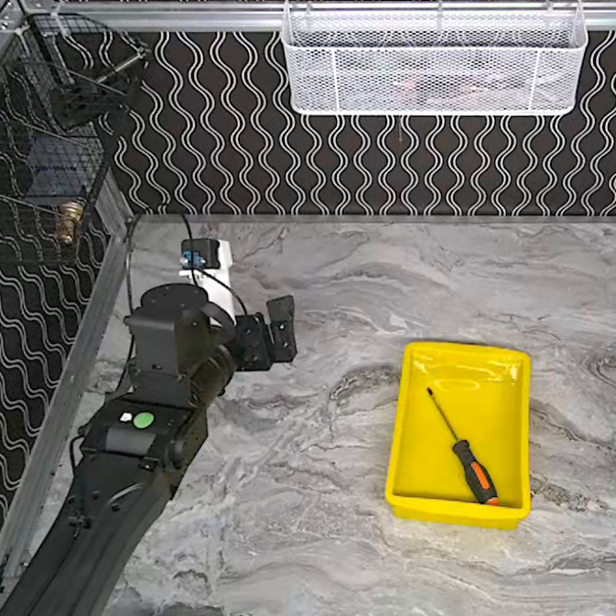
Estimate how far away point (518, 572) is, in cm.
85.2
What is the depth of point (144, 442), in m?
0.540
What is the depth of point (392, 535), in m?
0.880
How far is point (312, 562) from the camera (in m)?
0.860
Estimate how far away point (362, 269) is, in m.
1.157
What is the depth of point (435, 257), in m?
1.178
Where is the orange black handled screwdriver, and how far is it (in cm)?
(480, 478), 89.5 cm
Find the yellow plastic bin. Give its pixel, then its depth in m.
(485, 394), 1.007 m
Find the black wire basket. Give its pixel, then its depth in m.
(18, 178), 0.954 m
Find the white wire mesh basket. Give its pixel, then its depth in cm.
(462, 57), 61.6 cm
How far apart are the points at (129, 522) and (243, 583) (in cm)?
31.2
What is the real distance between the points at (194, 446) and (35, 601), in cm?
16.7
